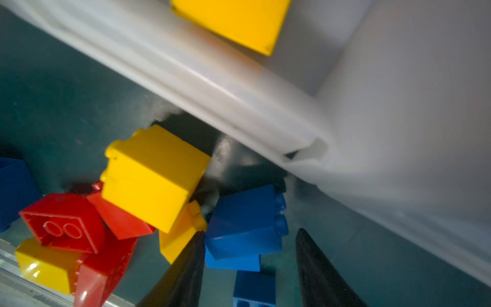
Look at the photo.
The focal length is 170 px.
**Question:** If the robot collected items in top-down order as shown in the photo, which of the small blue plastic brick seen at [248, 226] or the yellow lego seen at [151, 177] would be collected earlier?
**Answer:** the yellow lego

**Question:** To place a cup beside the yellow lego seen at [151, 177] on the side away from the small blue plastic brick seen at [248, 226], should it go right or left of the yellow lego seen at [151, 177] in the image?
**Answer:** left

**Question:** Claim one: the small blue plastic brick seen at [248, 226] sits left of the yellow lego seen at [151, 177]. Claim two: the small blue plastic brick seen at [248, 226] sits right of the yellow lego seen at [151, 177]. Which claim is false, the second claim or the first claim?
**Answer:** the first claim

